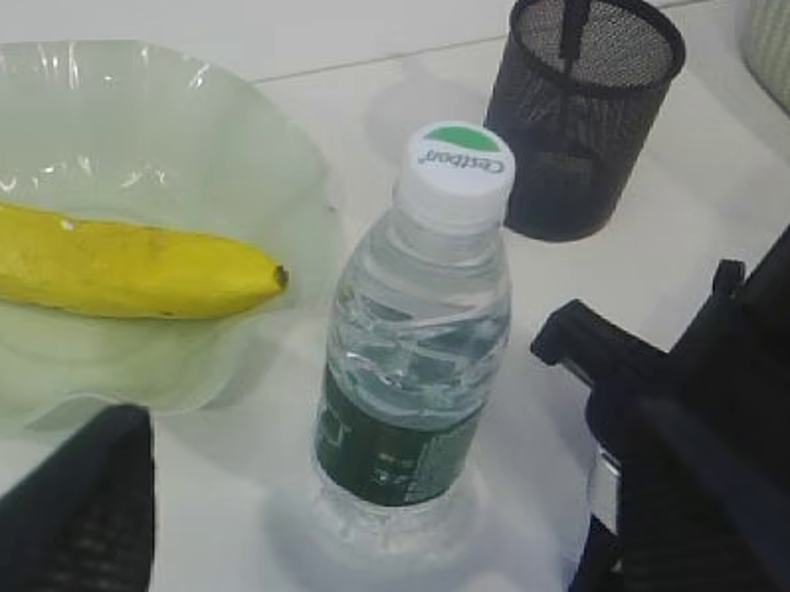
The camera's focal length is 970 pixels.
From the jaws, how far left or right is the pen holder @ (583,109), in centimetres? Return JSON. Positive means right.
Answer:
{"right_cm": 9.1}
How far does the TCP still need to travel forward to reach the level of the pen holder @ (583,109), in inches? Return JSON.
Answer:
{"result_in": 13.0}
